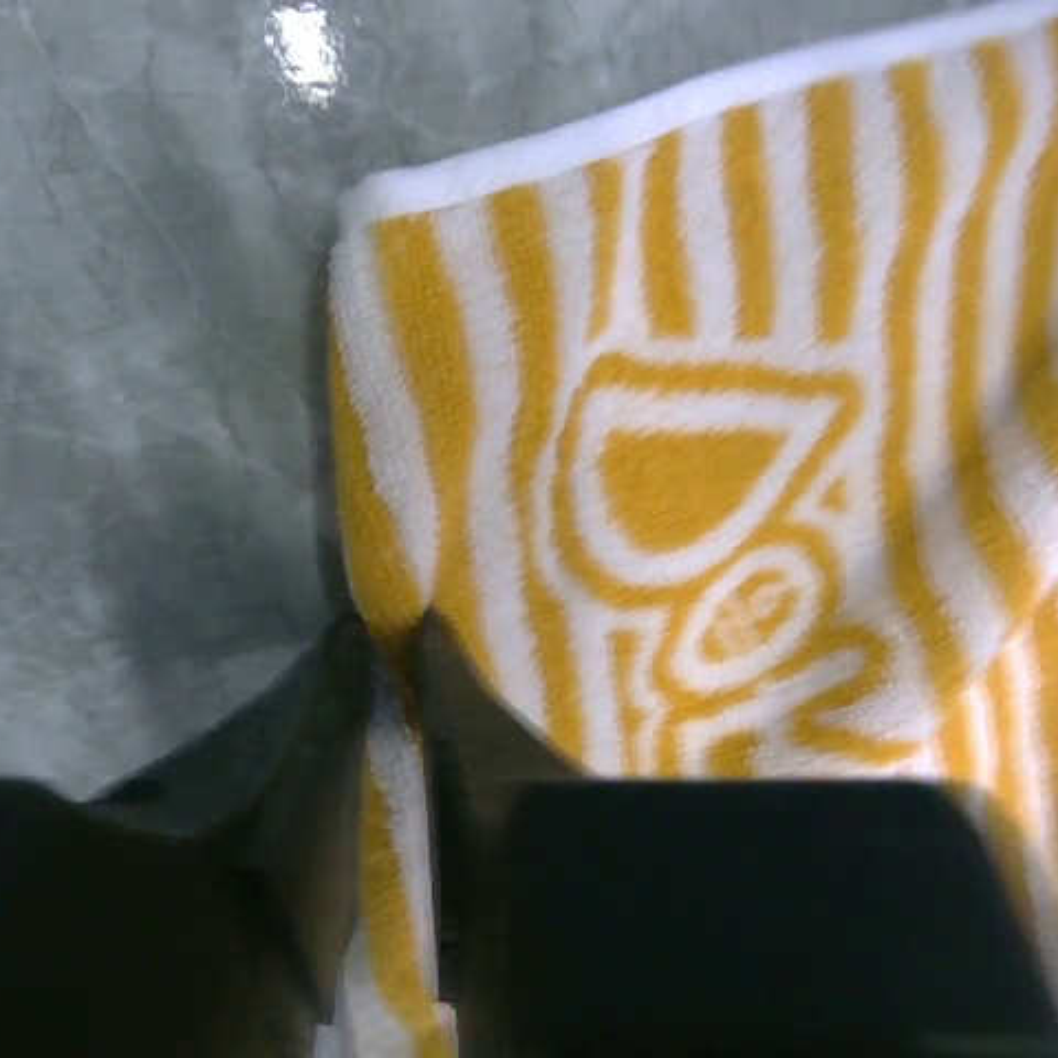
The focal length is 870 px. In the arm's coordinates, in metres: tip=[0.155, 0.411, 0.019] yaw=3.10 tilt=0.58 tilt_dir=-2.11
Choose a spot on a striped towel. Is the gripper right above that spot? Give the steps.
Striped towel: pixel (721, 373)
Where the gripper would land: (384, 618)
Offset right in the image ~ 0.062 m
Offset up in the image ~ 0.041 m
Image right, in the arm's axes = (cos(yaw), sin(yaw)) = (cos(3.10), sin(3.10)) = (-0.999, 0.042)
Image up, in the arm's axes = (-sin(yaw), cos(yaw)) = (-0.042, -0.999)
Move = offset right * image right + offset up * image up = 0.062 * (-0.999, 0.042) + 0.041 * (-0.042, -0.999) = (-0.064, -0.038) m
Goal = tip + move = (0.155, 0.411) + (-0.064, -0.038) = (0.091, 0.373) m
Distance to move = sqrt((-0.064)**2 + (-0.038)**2) = 0.074 m
Lined up (within 0.02 m)? 0.074 >= 0.02, so no
